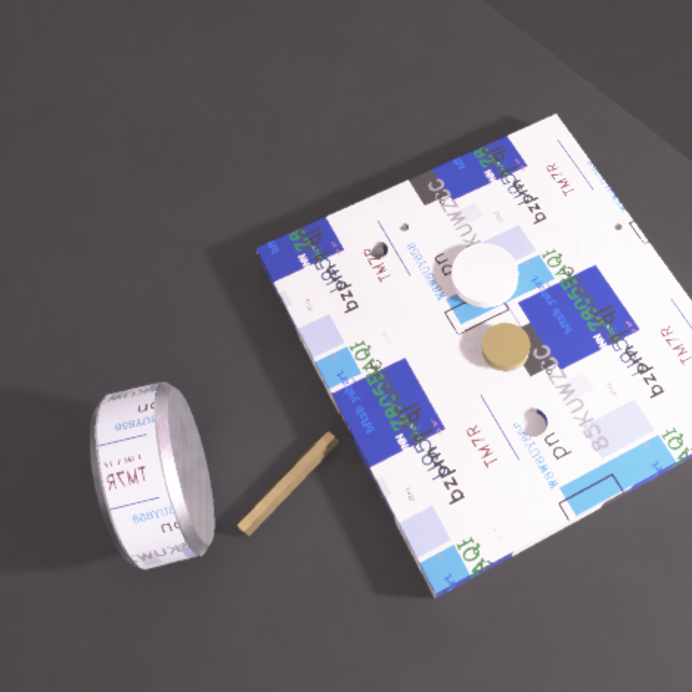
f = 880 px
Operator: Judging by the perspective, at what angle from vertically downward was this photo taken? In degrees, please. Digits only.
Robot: 24
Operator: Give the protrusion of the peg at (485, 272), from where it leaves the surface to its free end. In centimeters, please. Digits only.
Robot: 0.7
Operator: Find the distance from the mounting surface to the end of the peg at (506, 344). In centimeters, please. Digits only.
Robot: 0.7
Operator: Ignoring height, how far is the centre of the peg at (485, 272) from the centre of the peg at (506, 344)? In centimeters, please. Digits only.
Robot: 4.5
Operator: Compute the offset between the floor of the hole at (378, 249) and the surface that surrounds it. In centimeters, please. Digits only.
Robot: 1.4
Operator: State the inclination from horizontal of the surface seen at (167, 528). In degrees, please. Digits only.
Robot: 55
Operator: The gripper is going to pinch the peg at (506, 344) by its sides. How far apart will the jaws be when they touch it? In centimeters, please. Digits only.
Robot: 2.6
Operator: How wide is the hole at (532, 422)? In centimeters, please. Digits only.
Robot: 1.6
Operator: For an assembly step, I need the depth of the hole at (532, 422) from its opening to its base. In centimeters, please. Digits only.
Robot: 0.7
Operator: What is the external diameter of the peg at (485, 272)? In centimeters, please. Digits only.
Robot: 3.7
